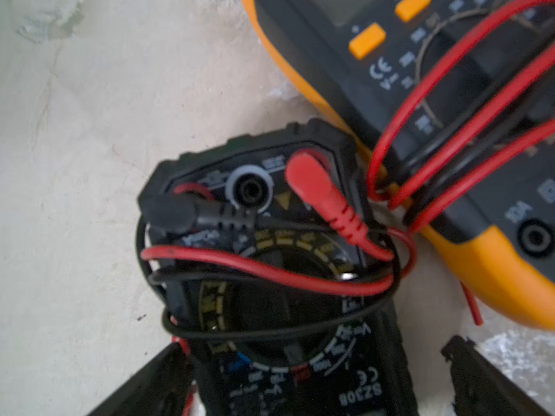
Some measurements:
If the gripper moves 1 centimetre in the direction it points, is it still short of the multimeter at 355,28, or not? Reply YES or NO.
YES
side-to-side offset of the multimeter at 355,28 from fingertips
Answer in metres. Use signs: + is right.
0.010
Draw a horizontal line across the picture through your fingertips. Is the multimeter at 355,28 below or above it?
above
